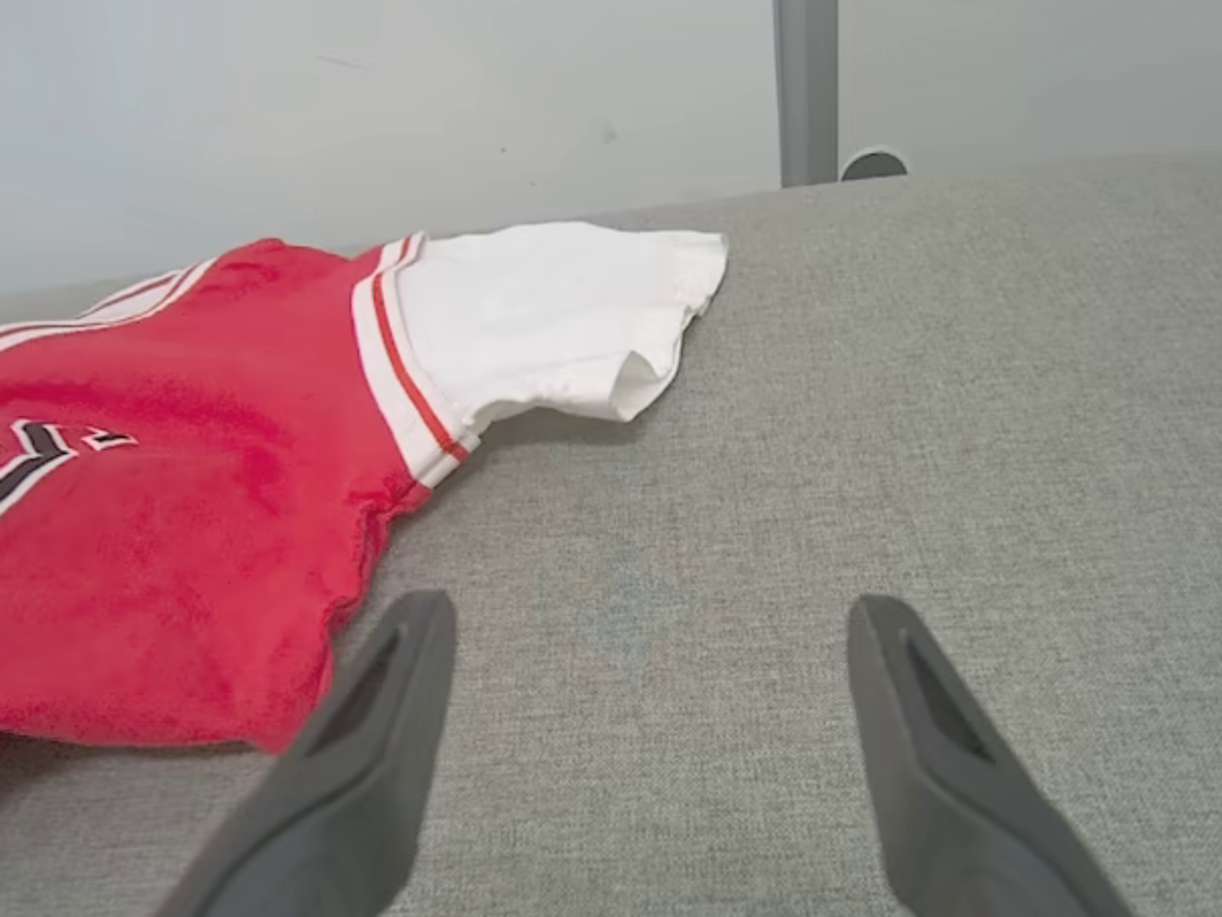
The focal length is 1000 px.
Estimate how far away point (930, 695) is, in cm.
9.1
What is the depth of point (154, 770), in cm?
22.3
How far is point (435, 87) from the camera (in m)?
0.570
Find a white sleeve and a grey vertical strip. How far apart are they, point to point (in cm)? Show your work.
White sleeve: at (546, 306), depth ≈ 33.6 cm
Grey vertical strip: at (806, 23), depth ≈ 59.3 cm
Offset across the image ≈ 24.3 cm
Depth offset = 59.3 - 33.6 = 25.7 cm
Straight-line distance = √(offset across the image² + depth offset²) = √(24.3² + 25.7²) = 35.4 cm
